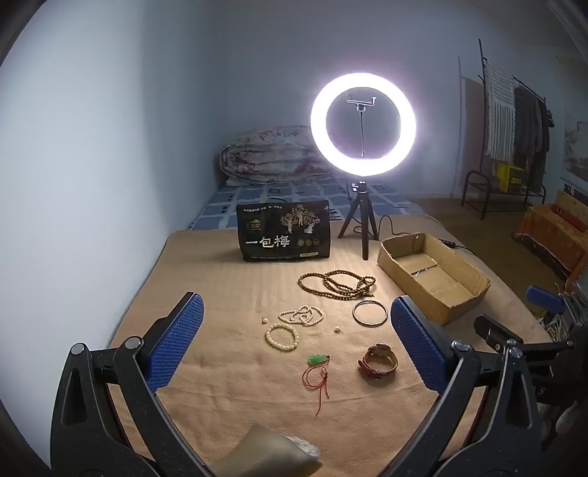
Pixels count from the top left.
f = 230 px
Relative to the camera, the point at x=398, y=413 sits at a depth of 22 centimeters.
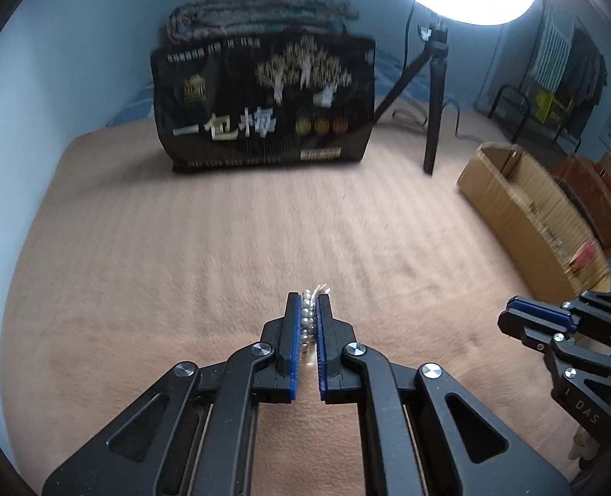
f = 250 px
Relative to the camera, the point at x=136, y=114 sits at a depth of 40 centimeters.
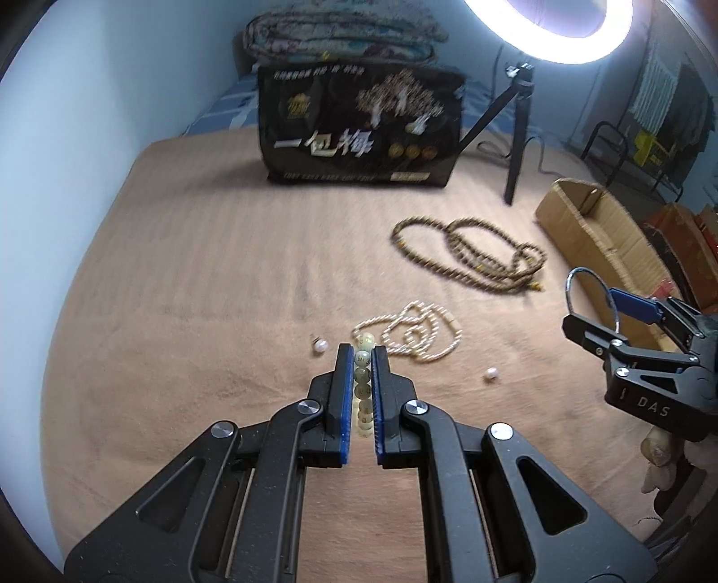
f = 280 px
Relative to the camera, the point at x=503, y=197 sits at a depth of 35 centimeters.
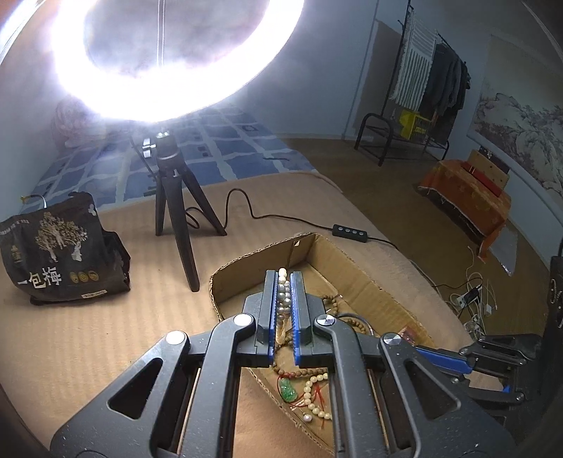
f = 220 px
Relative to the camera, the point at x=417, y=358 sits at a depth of 5 centimeters.
